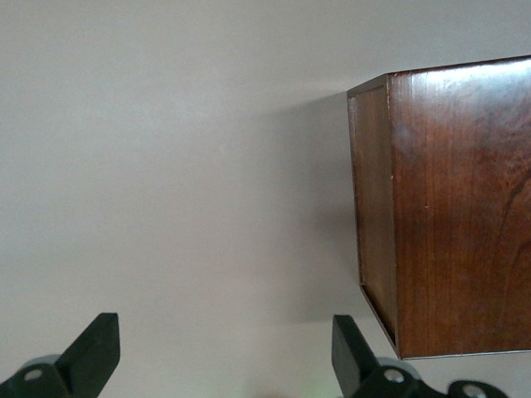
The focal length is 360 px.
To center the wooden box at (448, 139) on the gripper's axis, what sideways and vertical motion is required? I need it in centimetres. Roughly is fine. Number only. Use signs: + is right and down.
(23, -11)
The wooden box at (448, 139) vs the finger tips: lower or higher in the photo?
higher
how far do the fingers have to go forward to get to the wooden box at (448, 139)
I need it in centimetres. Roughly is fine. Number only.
24
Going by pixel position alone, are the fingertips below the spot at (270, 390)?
no
